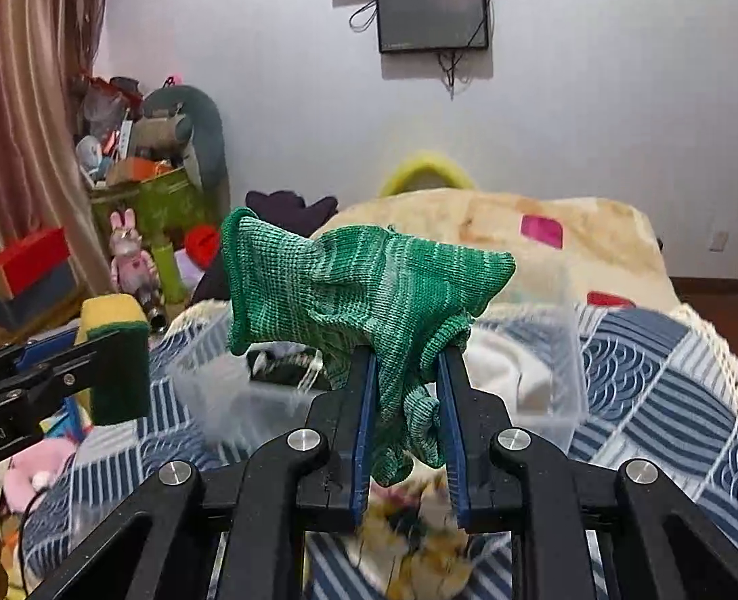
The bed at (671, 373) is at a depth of 24.0 cm.
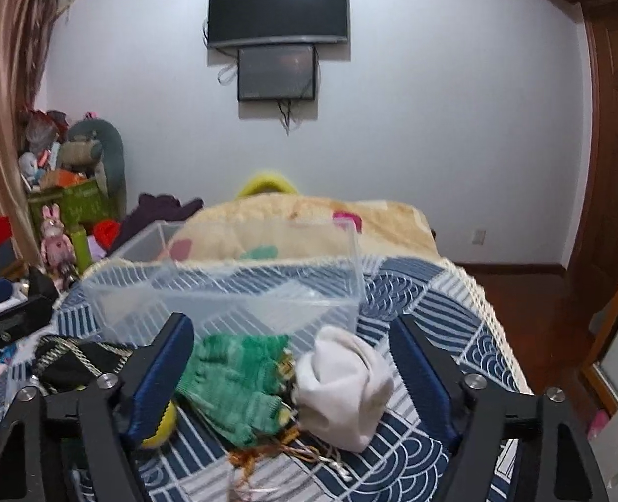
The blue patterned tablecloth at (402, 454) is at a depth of 16.6 cm.
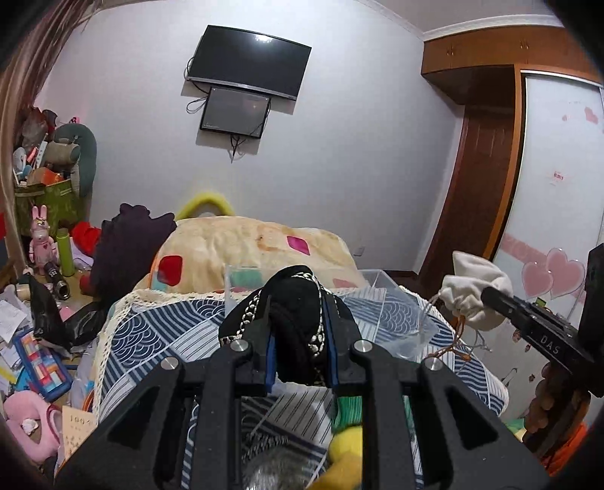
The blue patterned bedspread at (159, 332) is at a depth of 24.8 cm.
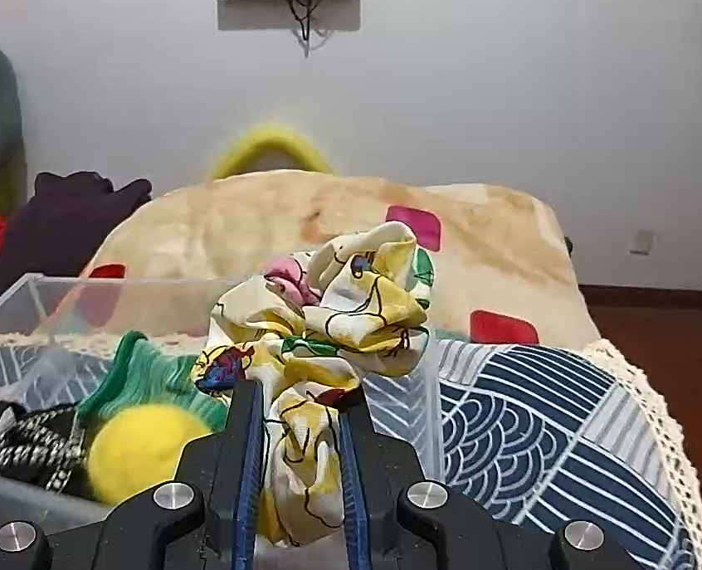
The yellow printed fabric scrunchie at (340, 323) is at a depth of 13.4 cm.
